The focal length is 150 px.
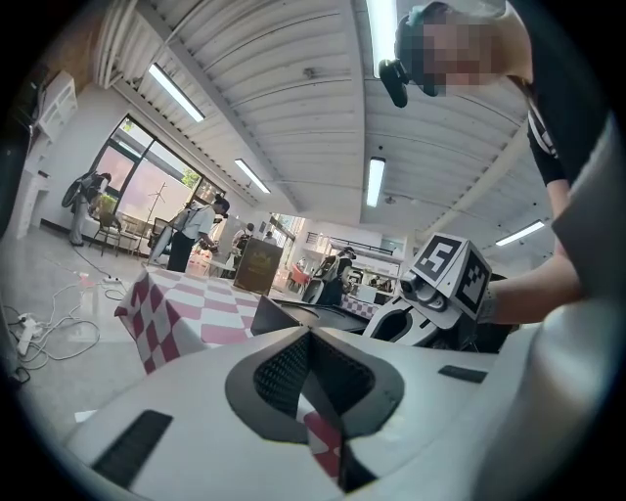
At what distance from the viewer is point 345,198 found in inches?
137.74

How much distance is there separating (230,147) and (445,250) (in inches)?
157.96

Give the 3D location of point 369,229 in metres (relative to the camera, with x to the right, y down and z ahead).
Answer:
(1.563, -0.560, 3.982)

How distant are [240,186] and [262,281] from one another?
491.2 centimetres

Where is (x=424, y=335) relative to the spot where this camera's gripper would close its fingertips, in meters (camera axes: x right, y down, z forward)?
(0.109, 0.038, 0.012)

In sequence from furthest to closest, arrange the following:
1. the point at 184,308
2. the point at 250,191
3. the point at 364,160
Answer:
the point at 250,191 → the point at 364,160 → the point at 184,308

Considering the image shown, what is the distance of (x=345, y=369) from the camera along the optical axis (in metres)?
0.067

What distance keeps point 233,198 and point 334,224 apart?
11.091 ft

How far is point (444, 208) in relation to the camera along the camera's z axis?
2.424 meters

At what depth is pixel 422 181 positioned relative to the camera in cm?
215.2

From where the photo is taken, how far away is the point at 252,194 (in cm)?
466.4

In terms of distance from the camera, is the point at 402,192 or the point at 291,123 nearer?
the point at 291,123

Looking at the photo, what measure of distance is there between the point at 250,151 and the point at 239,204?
2503 mm

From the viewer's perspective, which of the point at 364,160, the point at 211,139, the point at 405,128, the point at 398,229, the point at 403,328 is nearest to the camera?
the point at 403,328

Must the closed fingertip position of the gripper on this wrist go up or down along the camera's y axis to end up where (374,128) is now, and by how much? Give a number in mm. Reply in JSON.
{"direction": "up", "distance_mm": 1707}

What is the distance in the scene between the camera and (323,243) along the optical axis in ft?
14.109

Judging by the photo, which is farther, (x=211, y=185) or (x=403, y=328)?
(x=211, y=185)

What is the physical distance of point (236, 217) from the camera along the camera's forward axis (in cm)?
434.8

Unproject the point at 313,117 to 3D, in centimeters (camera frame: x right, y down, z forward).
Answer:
(-0.2, -189.3, 170.9)

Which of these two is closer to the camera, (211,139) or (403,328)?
(403,328)

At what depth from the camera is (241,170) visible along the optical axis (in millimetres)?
3601

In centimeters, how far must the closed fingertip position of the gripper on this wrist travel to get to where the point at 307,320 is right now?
16.3

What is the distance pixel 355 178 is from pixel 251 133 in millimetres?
2195

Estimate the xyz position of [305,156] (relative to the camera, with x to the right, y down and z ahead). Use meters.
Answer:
(-0.153, -1.797, 2.563)

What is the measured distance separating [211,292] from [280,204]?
4.678m

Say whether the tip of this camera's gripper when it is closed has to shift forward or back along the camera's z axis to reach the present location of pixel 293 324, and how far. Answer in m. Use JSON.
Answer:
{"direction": "forward", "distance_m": 0.087}

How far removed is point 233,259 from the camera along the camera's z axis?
203.8 cm
